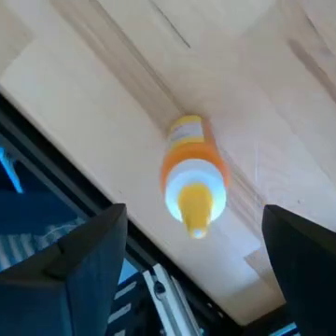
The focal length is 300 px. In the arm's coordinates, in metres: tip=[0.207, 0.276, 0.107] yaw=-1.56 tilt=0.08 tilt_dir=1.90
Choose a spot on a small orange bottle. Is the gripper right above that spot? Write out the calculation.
Small orange bottle: at (190, 179)
Spot straight below the gripper: (197, 185)
Error right in the picture ≈ -0.003 m
Error up in the picture ≈ 0.001 m
Picture right, in the arm's axes = (cos(yaw), sin(yaw)) = (cos(-1.56), sin(-1.56)) = (0.011, -1.000)
Picture up, in the arm's axes = (-sin(yaw), cos(yaw)) = (1.000, 0.011)
Move = error right × picture right + error up × picture up = -0.003 × (0.011, -1.000) + 0.001 × (1.000, 0.011) = (0.001, 0.003) m
New position = tip + move = (0.207, 0.276) + (0.001, 0.003) = (0.208, 0.279) m
Length of the move = √(0.001² + 0.003²) = 0.003 m
Lined up (within 0.02 m)? 0.003 < 0.02, so yes
